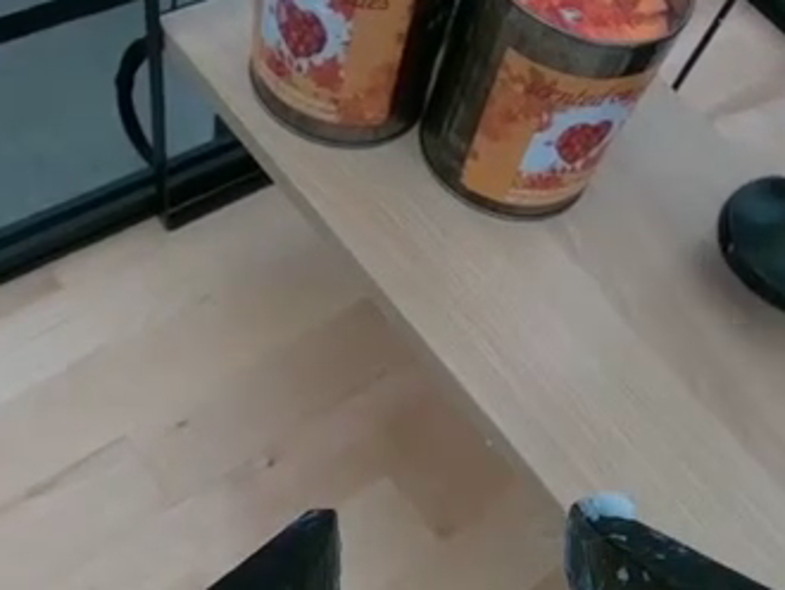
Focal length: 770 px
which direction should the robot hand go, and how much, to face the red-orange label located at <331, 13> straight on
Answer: 1.0 inches to the left; 3.5 inches up
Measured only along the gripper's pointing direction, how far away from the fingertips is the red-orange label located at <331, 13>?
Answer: Approx. 7.7 inches
